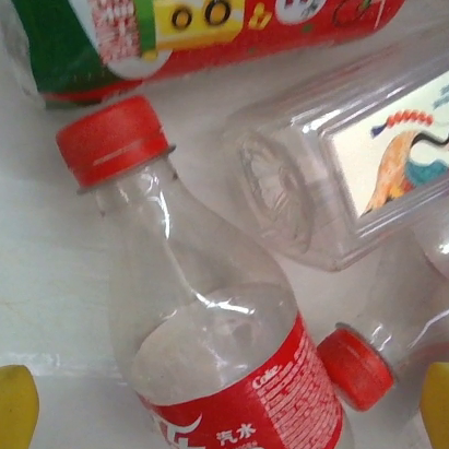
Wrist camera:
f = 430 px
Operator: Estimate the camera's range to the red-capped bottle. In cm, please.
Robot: 12.0
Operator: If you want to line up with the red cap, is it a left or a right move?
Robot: left
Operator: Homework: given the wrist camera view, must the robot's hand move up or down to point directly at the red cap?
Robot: up
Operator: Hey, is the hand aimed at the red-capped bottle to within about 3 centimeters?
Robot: yes
